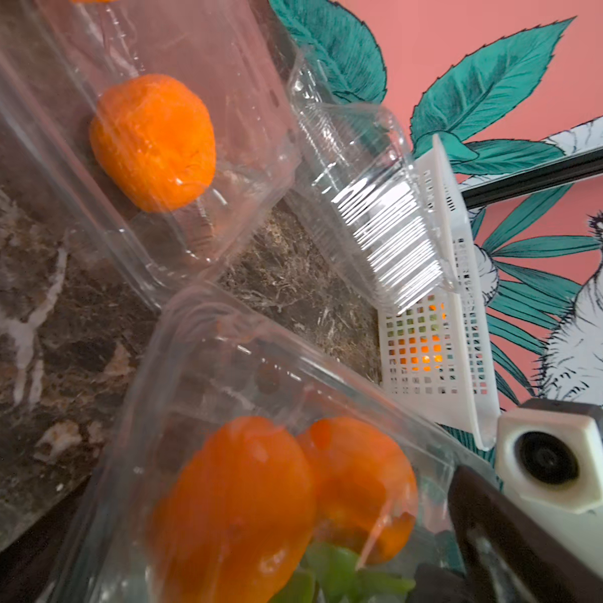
Prompt: To reach the container at 46,53, does the orange at 150,130 need to go left or right, judging by the image?
Response: Left.

Prompt: To place the container at 46,53 at the white perforated basket at 425,337, which direction across the image would it travel, left or right?
Response: Right.

Prompt: If someone dragged the white perforated basket at 425,337 to the orange at 150,130, would that drag bring the object closer to the camera or farther from it?
Response: Closer.

Prompt: Which way, up or down in the image, would the white perforated basket at 425,337 have to slide to end up at the orange at 150,130?
Response: Up.

Prompt: Does the orange at 150,130 come in wider than 0.02 metres? Return a boolean.
Response: True

Prompt: Imagine the robot picked up the container at 46,53 and placed it at the white perforated basket at 425,337. Would it have moved the object closer to the camera or farther from the camera?
Response: Farther.

Prompt: In this photo, which way must the container at 46,53 travel vertically to reach the white perforated basket at 425,337: up or down?
Response: Down.

